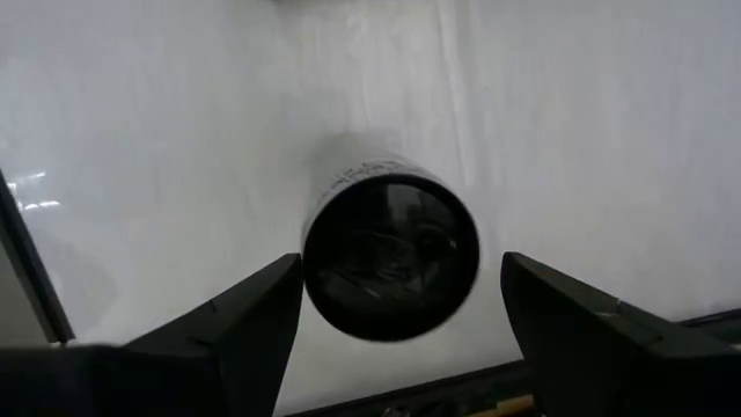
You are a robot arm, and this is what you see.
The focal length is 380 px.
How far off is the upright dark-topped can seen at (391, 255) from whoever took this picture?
108 mm

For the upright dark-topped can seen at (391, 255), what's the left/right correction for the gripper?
Left: 4 mm

